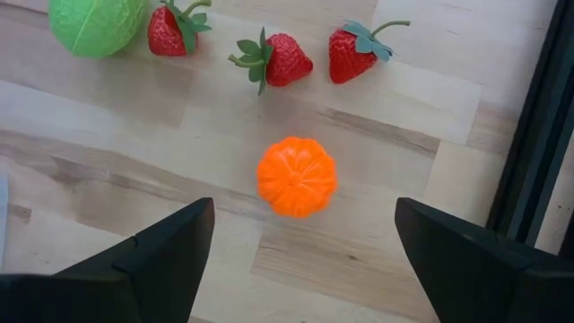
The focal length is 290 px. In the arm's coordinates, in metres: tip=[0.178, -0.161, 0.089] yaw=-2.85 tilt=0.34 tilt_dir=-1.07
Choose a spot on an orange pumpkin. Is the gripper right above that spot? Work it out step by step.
Orange pumpkin: at (296, 170)
Going straight down, the gripper lands at: (311, 189)
Offset right in the image: about -0.009 m
Offset up in the image: about 0.012 m
Image right, in the arm's axes = (cos(yaw), sin(yaw)) = (cos(-2.85), sin(-2.85)) = (-0.958, -0.287)
Image up, in the arm's axes = (-sin(yaw), cos(yaw)) = (0.287, -0.958)
Move = offset right * image right + offset up * image up = -0.009 * (-0.958, -0.287) + 0.012 * (0.287, -0.958) = (0.012, -0.009) m
Target = tip + move = (0.178, -0.161) + (0.012, -0.009) = (0.190, -0.170) m
Length of the move = sqrt(0.012^2 + (-0.009)^2) = 0.015 m
Lined up (within 0.02 m)? 0.015 < 0.02, so yes
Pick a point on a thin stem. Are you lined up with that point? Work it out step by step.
Thin stem: at (401, 22)
Going straight down, the gripper lands at: (311, 189)
Offset right in the image: about 0.063 m
Offset up in the image: about 0.113 m
Image right, in the arm's axes = (cos(yaw), sin(yaw)) = (cos(-2.85), sin(-2.85)) = (-0.958, -0.287)
Image up, in the arm's axes = (-sin(yaw), cos(yaw)) = (0.287, -0.958)
Move = offset right * image right + offset up * image up = 0.063 * (-0.958, -0.287) + 0.113 * (0.287, -0.958) = (-0.028, -0.126) m
Target = tip + move = (0.178, -0.161) + (-0.028, -0.126) = (0.150, -0.287) m
Length of the move = sqrt((-0.028)^2 + (-0.126)^2) = 0.129 m
Lined up (within 0.02 m)? 0.129 >= 0.02, so no
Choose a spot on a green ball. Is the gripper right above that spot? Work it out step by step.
Green ball: at (94, 25)
Going straight down, the gripper lands at: (311, 189)
Offset right in the image: about -0.129 m
Offset up in the image: about 0.097 m
Image right, in the arm's axes = (cos(yaw), sin(yaw)) = (cos(-2.85), sin(-2.85)) = (-0.958, -0.287)
Image up, in the arm's axes = (-sin(yaw), cos(yaw)) = (0.287, -0.958)
Move = offset right * image right + offset up * image up = -0.129 * (-0.958, -0.287) + 0.097 * (0.287, -0.958) = (0.151, -0.056) m
Target = tip + move = (0.178, -0.161) + (0.151, -0.056) = (0.329, -0.217) m
Length of the move = sqrt(0.151^2 + (-0.056)^2) = 0.161 m
Lined up (within 0.02 m)? 0.161 >= 0.02, so no
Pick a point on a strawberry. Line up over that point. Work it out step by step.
Strawberry: at (278, 63)
Going straight down, the gripper lands at: (311, 189)
Offset right in the image: about -0.021 m
Offset up in the image: about 0.077 m
Image right, in the arm's axes = (cos(yaw), sin(yaw)) = (cos(-2.85), sin(-2.85)) = (-0.958, -0.287)
Image up, in the arm's axes = (-sin(yaw), cos(yaw)) = (0.287, -0.958)
Move = offset right * image right + offset up * image up = -0.021 * (-0.958, -0.287) + 0.077 * (0.287, -0.958) = (0.042, -0.068) m
Target = tip + move = (0.178, -0.161) + (0.042, -0.068) = (0.220, -0.229) m
Length of the move = sqrt(0.042^2 + (-0.068)^2) = 0.080 m
Lined up already (within 0.02 m)? 0.080 >= 0.02, so no
